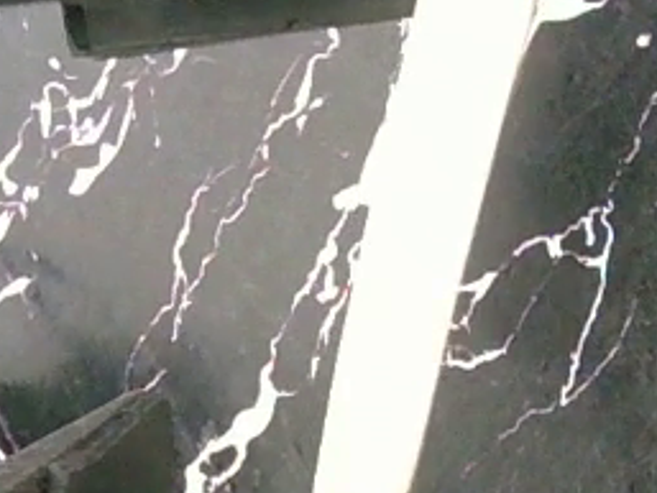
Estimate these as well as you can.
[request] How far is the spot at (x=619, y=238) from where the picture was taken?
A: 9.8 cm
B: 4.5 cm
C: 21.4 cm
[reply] C
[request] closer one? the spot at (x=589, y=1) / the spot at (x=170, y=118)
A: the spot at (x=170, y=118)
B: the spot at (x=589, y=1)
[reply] B
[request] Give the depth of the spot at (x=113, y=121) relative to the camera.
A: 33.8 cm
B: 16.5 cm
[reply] A
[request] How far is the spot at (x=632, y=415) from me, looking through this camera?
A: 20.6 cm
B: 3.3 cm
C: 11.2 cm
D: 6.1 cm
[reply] A
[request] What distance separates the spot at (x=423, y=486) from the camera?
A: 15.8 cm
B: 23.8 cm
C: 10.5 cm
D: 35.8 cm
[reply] B
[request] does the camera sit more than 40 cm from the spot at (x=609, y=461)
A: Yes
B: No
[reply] B
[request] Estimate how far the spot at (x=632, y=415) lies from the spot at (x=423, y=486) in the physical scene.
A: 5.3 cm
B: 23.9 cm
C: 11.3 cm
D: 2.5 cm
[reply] A
